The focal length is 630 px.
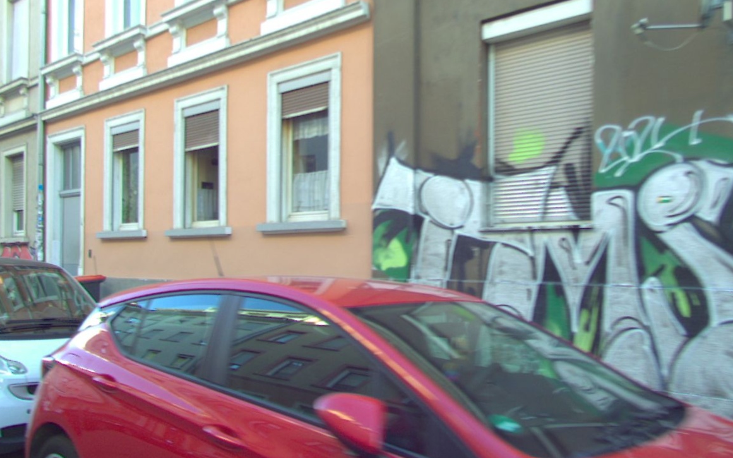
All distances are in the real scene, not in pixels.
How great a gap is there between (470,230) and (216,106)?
15.1 ft

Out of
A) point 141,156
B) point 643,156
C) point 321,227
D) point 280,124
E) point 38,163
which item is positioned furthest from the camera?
point 38,163

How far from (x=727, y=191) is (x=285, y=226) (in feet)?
16.1

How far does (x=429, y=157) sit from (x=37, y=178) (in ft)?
31.1

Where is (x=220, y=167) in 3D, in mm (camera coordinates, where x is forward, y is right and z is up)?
(9054, -2121, 857)

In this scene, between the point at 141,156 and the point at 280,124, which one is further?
the point at 141,156

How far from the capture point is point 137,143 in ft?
35.0

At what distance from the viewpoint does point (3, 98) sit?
46.4 ft

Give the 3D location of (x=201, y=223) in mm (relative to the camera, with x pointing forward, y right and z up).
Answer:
(9608, -2536, 85)

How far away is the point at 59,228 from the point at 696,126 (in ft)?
38.3

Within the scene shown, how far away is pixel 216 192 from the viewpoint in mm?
10303

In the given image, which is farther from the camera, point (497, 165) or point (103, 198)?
point (103, 198)

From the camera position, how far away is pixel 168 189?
9.92m

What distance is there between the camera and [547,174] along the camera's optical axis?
6168 millimetres

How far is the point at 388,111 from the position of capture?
712cm

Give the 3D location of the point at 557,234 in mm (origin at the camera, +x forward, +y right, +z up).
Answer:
(5892, 1761, -47)

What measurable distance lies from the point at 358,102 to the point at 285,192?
168cm

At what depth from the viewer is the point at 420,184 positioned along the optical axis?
22.5 ft

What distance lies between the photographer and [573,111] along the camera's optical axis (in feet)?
19.9

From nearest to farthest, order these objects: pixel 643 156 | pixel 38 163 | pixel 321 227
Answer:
1. pixel 643 156
2. pixel 321 227
3. pixel 38 163

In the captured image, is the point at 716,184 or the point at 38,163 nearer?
the point at 716,184

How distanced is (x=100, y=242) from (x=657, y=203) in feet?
30.4

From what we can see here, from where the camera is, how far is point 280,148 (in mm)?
8342
